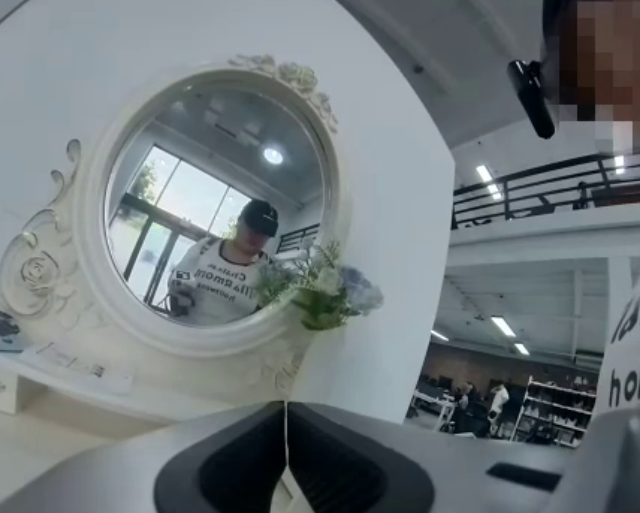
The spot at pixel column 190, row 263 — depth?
Approximately 37.7 centimetres.
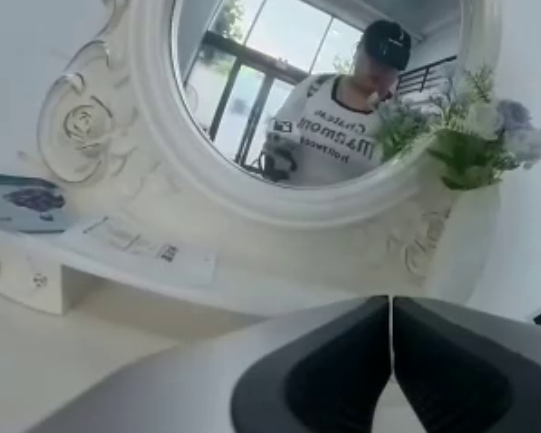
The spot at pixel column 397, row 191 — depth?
Approximately 35.3 centimetres.
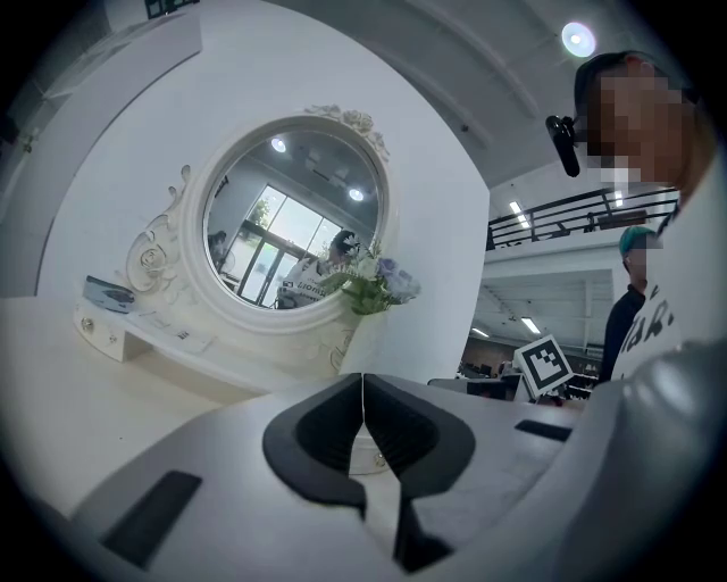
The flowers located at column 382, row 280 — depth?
Approximately 31.0 centimetres.
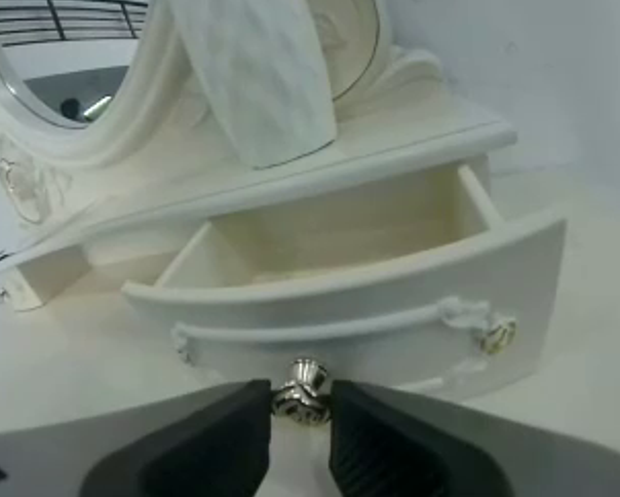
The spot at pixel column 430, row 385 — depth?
Approximately 12.1 centimetres.
